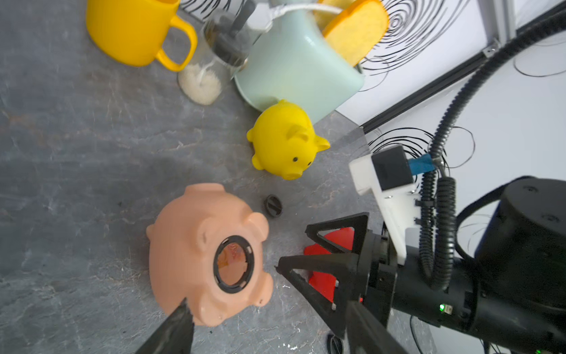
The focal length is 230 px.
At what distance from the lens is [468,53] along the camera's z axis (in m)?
0.699

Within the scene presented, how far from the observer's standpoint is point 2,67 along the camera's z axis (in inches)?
7.80

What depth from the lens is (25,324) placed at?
0.154 metres

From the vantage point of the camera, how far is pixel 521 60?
0.662 m

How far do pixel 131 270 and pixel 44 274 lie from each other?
0.062 meters

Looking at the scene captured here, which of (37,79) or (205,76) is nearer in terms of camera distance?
(37,79)

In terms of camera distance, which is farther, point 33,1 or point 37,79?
point 33,1

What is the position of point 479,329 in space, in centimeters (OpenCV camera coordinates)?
(14.8, 10.8, 18.0)

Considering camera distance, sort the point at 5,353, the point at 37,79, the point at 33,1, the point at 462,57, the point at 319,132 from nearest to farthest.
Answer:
the point at 5,353 < the point at 37,79 < the point at 33,1 < the point at 319,132 < the point at 462,57

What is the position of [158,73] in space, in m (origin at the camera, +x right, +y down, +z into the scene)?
(-0.181, -0.139, 0.320)

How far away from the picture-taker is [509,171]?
63.6 centimetres

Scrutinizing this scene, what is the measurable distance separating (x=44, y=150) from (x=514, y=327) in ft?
1.331

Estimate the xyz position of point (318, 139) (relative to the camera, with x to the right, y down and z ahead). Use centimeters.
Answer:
(5.4, -5.6, 36.6)

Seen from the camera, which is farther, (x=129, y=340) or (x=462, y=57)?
(x=462, y=57)

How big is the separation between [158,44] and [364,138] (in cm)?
73.0

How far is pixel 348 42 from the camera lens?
1.288 ft

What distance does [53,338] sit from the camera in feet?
0.527

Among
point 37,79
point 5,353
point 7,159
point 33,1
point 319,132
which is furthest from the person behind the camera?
point 319,132

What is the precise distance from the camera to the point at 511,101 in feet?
2.167

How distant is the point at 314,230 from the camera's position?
11.82 inches

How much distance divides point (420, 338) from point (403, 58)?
0.698m

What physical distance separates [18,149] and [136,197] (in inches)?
3.94

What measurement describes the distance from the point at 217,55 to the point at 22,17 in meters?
0.200
